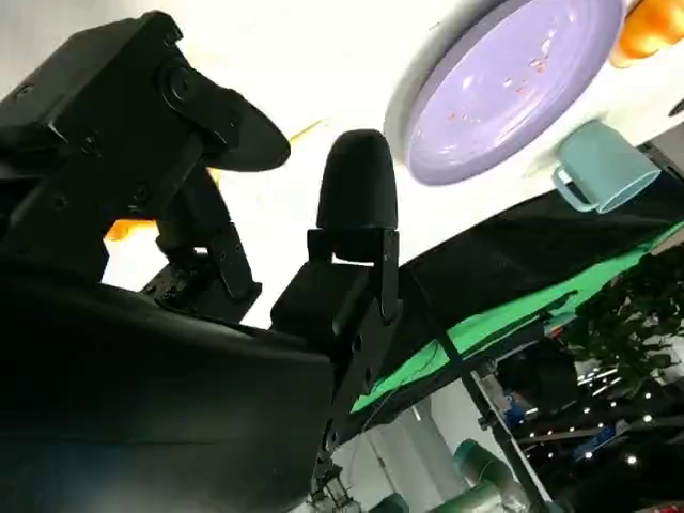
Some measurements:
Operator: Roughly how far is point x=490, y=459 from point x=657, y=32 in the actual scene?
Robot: 48 inches.
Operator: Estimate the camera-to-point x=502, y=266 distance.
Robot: 35 inches.
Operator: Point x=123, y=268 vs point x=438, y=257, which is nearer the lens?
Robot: Point x=123, y=268.
